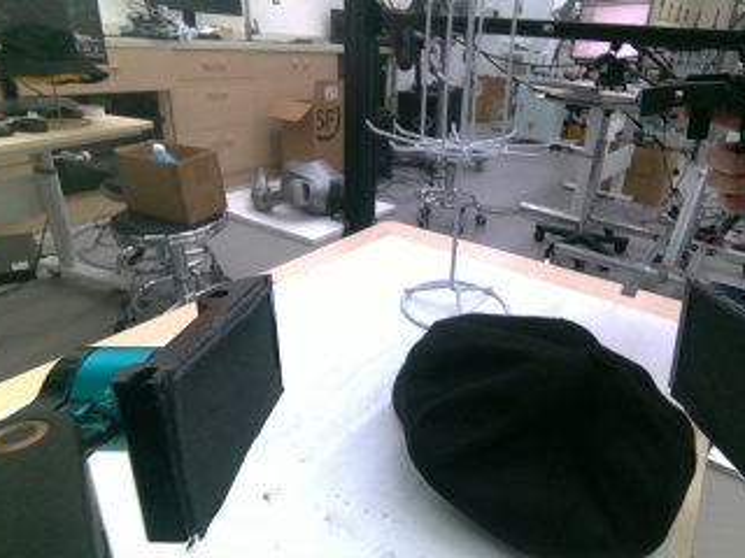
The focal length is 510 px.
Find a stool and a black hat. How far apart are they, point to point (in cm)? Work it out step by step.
Stool: at (143, 233), depth: about 142.5 cm
Black hat: at (550, 438), depth: about 34.6 cm
Offset in the image plane: about 91.9 cm
Depth offset = 142.5 - 34.6 = 107.9 cm
Total distance = sqrt(offset in the image plane^2 + depth offset^2) = sqrt(91.9^2 + 107.9^2) = 141.7 cm
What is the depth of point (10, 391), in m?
0.46
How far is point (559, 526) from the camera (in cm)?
32.4
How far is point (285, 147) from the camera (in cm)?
342.1
